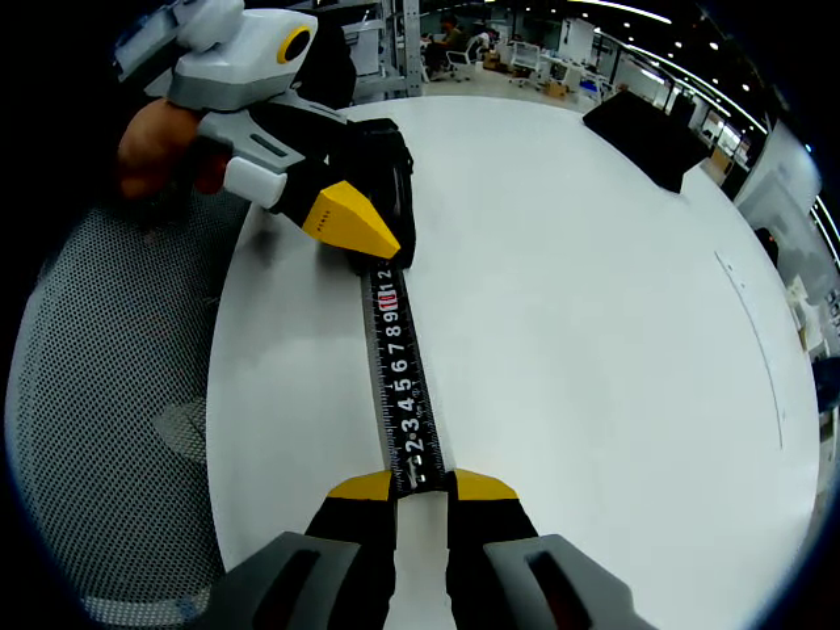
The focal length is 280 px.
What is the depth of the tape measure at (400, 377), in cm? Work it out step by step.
Real span ≈ 2.4 cm
Edges: (373, 384), (423, 373)
Span in the image = √((423 − 373)² + (384 − 373)²) = 51 px
Distance = focal length × real span ÷ span in the image = 280 × 2.4 ÷ 51 = 13.2 cm
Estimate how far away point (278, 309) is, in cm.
17.0
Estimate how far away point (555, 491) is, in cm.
11.9
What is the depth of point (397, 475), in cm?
10.6
